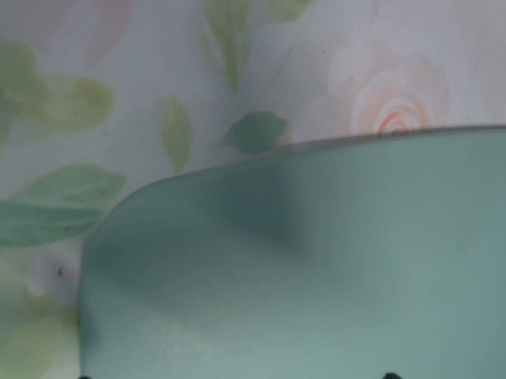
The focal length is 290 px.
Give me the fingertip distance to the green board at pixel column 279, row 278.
Roughly 4.9 centimetres
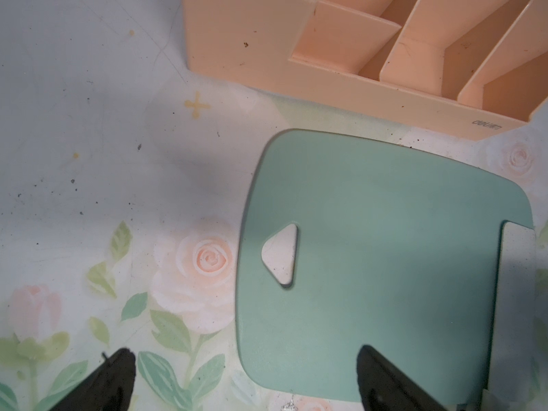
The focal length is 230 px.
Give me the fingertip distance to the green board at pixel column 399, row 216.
Roughly 22.4 centimetres
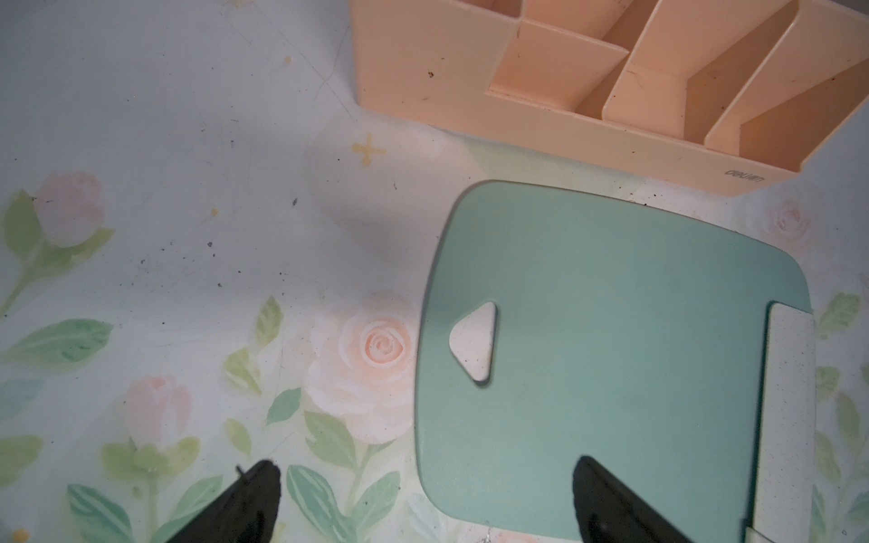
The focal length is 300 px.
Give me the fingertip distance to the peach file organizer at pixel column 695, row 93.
Roughly 29.6 centimetres
